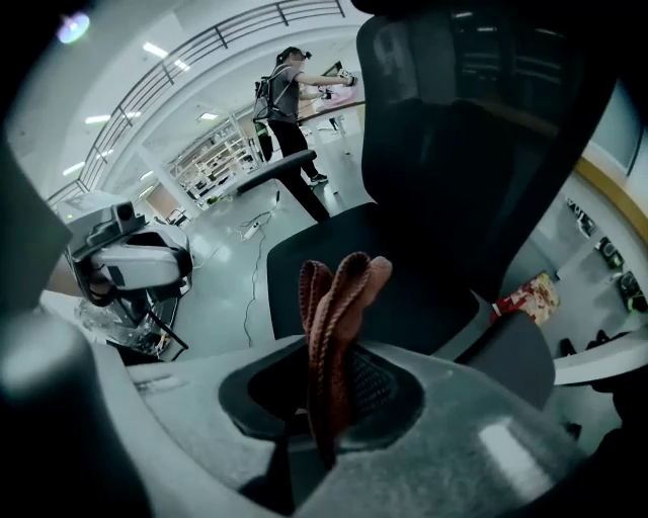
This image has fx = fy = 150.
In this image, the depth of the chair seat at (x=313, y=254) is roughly 461 mm.
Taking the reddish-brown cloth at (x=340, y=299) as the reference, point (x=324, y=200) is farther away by 1383 mm.
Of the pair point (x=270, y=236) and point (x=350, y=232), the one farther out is point (x=270, y=236).
